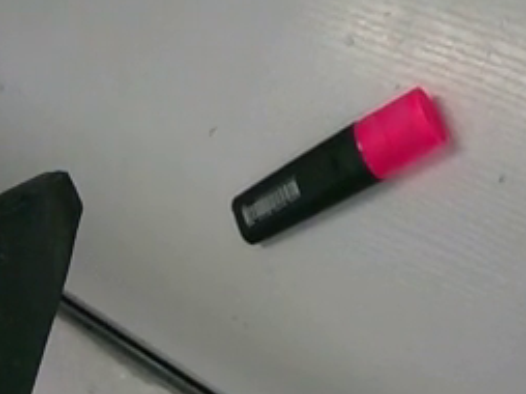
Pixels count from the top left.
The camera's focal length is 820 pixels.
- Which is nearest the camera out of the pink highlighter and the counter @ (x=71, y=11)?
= pink highlighter
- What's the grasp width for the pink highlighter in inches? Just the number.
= 1.0
